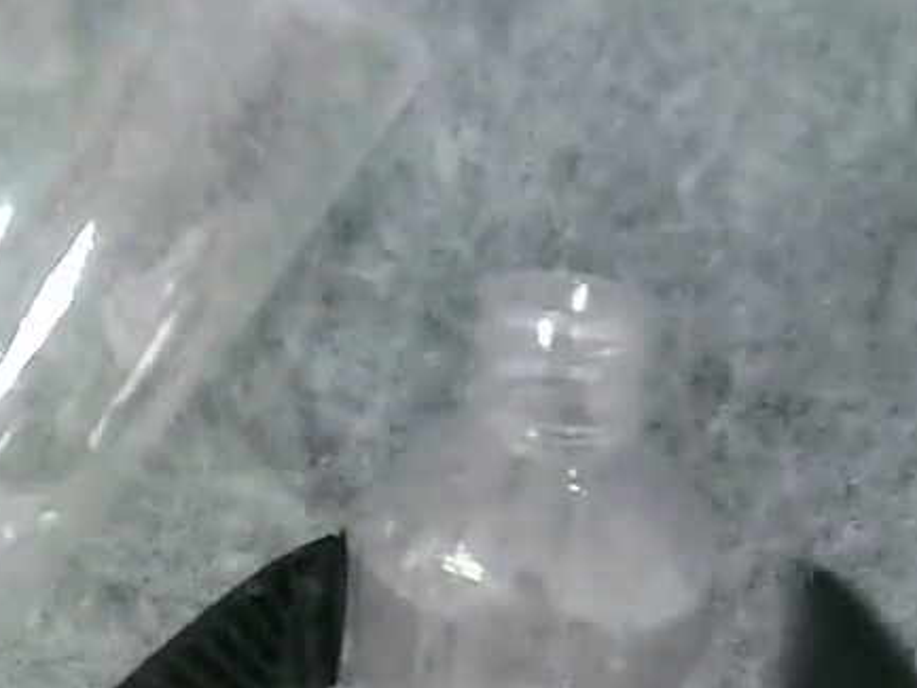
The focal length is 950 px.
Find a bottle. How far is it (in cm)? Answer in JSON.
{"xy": [532, 551], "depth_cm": 12.8}
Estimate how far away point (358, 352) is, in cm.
13.0
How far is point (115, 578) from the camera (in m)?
0.141
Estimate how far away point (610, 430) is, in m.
0.127
